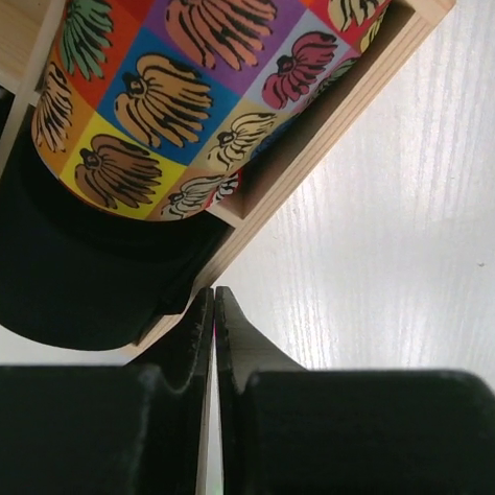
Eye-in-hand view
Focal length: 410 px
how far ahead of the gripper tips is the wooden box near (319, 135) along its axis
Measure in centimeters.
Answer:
Approx. 1.5 cm
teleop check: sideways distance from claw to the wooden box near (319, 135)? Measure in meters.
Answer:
Right: 0.030 m
